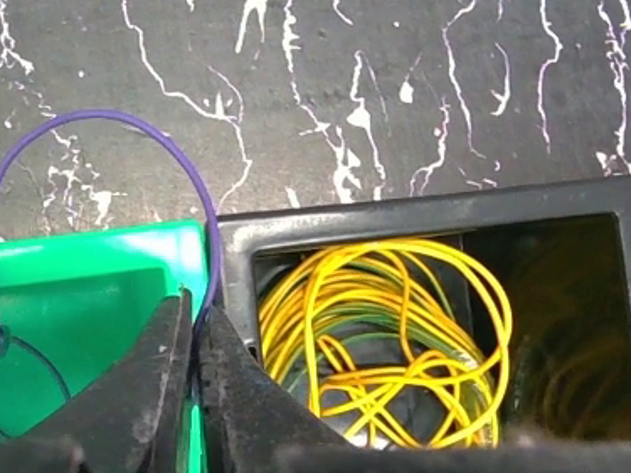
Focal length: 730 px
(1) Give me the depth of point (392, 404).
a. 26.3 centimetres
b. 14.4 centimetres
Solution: a. 26.3 centimetres
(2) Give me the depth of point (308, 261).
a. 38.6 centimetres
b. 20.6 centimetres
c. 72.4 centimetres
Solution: b. 20.6 centimetres
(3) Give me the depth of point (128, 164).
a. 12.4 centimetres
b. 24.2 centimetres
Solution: b. 24.2 centimetres
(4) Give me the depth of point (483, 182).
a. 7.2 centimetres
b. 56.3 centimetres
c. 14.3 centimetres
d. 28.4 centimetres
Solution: d. 28.4 centimetres
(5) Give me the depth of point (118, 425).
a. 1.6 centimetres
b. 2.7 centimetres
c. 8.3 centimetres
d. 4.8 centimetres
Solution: c. 8.3 centimetres
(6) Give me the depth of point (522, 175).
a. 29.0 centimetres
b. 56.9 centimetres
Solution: a. 29.0 centimetres
